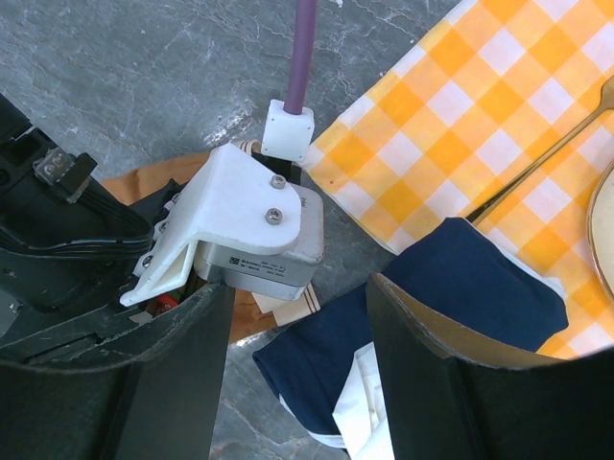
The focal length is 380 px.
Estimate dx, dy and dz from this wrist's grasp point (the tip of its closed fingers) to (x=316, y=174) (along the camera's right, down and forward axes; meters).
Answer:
(0.010, -0.062, 0.130)

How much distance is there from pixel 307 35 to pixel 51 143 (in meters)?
0.108

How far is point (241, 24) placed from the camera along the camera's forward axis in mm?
289

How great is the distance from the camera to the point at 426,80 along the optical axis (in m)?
0.275

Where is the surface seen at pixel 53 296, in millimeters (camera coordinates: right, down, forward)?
(-98, 26, 144)

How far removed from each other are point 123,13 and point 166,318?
11.76 inches

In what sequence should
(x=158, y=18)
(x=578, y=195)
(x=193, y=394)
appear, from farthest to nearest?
(x=158, y=18) > (x=578, y=195) > (x=193, y=394)

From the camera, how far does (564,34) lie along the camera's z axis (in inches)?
10.55

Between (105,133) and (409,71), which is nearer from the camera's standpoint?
(409,71)

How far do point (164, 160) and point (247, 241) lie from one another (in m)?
0.217

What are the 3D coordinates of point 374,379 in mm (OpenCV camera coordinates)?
(50, 107, 268)

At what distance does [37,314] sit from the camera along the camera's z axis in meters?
0.154

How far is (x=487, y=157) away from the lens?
27.7cm

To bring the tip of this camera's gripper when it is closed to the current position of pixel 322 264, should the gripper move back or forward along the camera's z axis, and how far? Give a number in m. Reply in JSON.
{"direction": "forward", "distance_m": 0.145}

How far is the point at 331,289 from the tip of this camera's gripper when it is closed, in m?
0.149

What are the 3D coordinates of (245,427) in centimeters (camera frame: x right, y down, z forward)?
(-4.9, 16.2, 30.6)

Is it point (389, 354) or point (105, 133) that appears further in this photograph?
point (105, 133)

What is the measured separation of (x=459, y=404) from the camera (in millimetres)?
63

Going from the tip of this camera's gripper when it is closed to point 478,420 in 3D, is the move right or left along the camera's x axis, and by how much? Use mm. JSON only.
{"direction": "right", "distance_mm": 29}

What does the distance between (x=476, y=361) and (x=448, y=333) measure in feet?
0.079

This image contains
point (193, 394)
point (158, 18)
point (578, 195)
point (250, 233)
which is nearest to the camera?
point (193, 394)

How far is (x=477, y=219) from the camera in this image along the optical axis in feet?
0.916

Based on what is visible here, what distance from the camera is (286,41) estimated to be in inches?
11.33

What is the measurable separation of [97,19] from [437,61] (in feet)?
0.882

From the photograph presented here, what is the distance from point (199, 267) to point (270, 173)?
4.2 cm

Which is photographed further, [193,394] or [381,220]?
[381,220]

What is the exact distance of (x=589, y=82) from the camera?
0.269m
